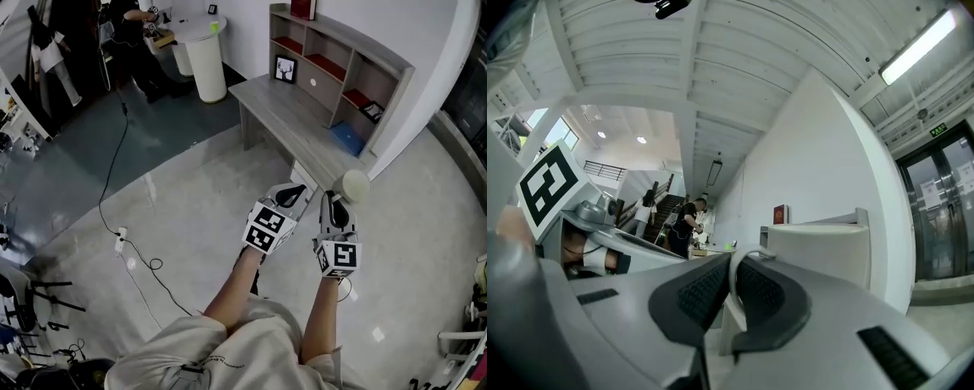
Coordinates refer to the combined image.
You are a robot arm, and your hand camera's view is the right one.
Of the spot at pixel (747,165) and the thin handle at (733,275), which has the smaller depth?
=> thin handle at (733,275)
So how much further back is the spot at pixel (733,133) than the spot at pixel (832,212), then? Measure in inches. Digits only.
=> 60
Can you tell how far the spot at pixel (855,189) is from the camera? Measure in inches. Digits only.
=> 20
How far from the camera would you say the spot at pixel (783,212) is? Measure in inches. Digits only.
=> 40
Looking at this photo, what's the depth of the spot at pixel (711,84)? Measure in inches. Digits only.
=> 52
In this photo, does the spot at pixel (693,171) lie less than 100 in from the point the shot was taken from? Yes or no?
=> No
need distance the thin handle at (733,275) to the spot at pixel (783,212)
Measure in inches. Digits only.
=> 40
